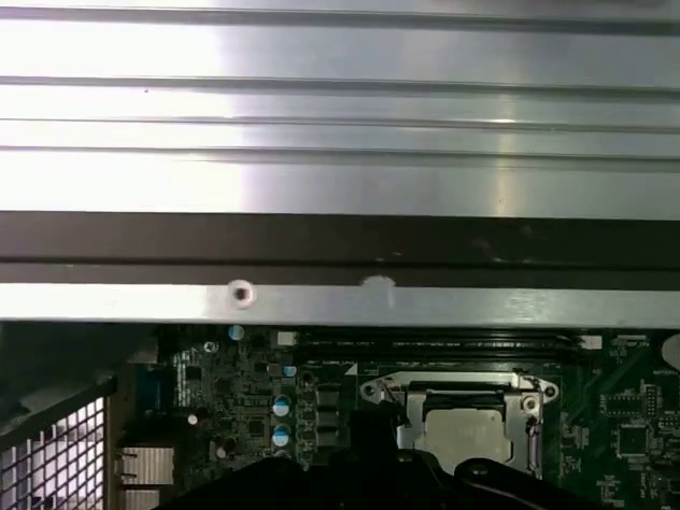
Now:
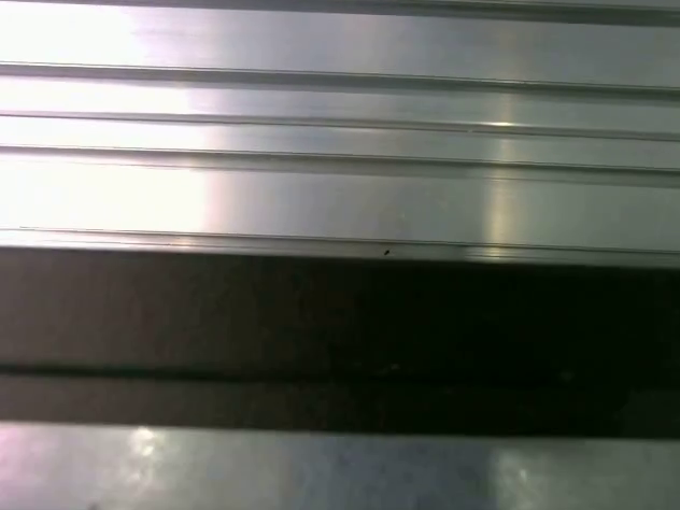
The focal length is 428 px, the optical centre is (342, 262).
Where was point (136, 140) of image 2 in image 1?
[279, 141]
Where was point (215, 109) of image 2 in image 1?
[346, 114]
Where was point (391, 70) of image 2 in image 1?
[490, 79]
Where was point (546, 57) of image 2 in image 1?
[618, 66]
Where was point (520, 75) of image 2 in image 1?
[596, 82]
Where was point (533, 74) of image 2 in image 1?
[607, 81]
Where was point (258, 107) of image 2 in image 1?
[381, 112]
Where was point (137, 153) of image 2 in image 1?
[280, 152]
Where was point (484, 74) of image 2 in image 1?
[567, 82]
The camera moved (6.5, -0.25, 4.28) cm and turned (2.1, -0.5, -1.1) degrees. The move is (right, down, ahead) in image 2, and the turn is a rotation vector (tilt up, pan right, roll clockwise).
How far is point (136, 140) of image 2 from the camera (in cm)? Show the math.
In image 1: (279, 141)
Lens distortion: small
Corrected for the turn = (279, 141) rotated by (-2.1, 0.5, 1.1) degrees = (286, 157)
Disparity in x = 286 - 136 = 150 px
Pixels from centre = 286 - 342 = -56 px
Depth = (focal length · move right - pixels from centre · move ahead) / disparity = (428 · 6.5 - (-56) · 4.28) / 150 = (2782 - (-239.68)) / 150 = 3021.68 / 150 = 20.1 cm
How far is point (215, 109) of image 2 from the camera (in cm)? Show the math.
In image 1: (346, 114)
Lens distortion: small
Corrected for the turn = (346, 114) rotated by (-2.1, 0.5, 1.1) degrees = (352, 131)
Disparity in x = 352 - 215 = 137 px
Pixels from centre = 352 - 342 = 10 px
Depth = (focal length · move right - pixels from centre · move ahead) / disparity = (428 · 6.5 - 10 · 4.28) / 137 = (2782 - 42.8) / 137 = 2739.2 / 137 = 20.0 cm
